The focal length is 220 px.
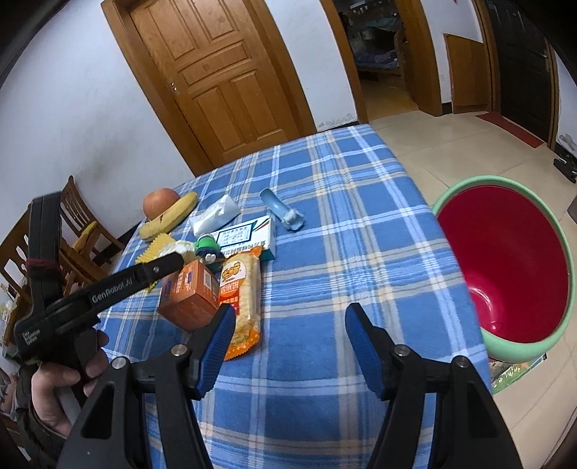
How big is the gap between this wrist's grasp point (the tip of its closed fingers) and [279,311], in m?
0.060

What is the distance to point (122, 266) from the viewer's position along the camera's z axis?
35.3 centimetres

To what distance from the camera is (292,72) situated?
1.122m

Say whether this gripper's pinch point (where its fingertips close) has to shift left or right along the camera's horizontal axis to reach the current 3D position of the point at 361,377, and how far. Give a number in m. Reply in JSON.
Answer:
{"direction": "right", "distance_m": 0.049}

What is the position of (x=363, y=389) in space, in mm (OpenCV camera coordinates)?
(51, 94, 124)

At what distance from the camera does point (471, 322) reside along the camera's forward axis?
0.386ft

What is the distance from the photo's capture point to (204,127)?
1478 mm

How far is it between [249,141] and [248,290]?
69.54 inches

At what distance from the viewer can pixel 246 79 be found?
126.6 centimetres

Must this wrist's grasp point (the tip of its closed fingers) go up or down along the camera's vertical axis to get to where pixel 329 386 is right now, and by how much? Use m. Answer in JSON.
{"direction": "down", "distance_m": 0.059}

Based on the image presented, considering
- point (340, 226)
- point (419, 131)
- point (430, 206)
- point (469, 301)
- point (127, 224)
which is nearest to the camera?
point (469, 301)

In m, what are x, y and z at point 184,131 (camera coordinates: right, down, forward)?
(-0.779, -0.889, 1.335)

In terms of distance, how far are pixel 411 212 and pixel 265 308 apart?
17.3cm

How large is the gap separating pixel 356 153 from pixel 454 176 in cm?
109.3

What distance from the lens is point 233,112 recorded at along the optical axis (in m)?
1.445

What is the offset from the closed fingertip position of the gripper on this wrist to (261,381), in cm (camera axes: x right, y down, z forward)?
(-2.3, 6.5, 2.1)

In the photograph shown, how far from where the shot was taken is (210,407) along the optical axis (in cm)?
14.4

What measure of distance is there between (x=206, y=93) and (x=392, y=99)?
6.950ft

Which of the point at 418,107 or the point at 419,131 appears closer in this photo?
the point at 419,131

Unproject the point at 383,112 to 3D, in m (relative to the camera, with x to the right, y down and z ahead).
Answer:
(0.942, -1.385, 1.760)

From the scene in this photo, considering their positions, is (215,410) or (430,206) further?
(430,206)

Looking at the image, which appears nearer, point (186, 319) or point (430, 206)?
point (186, 319)

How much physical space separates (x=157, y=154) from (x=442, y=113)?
8.369 ft

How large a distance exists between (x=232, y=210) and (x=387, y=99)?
2808 millimetres

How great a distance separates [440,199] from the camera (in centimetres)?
23.1

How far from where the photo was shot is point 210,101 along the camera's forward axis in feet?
4.397

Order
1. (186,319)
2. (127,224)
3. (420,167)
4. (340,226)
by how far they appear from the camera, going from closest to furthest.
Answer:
1. (186,319)
2. (340,226)
3. (420,167)
4. (127,224)
